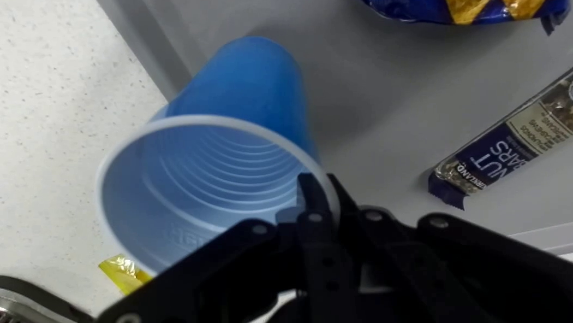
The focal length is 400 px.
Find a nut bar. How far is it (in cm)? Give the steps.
Location: (506, 148)
Opposite edges: (506, 116), (535, 157)
Size in the image = √((535 - 506)² + (157 - 116)²) = 50 px
Real size ≈ 3.4 cm
Depth = focal length · real size / size in the image = 400 · 3.4 / 50 = 27.2 cm
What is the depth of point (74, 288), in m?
0.489
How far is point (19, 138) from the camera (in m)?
0.346
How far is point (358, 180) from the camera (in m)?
0.331
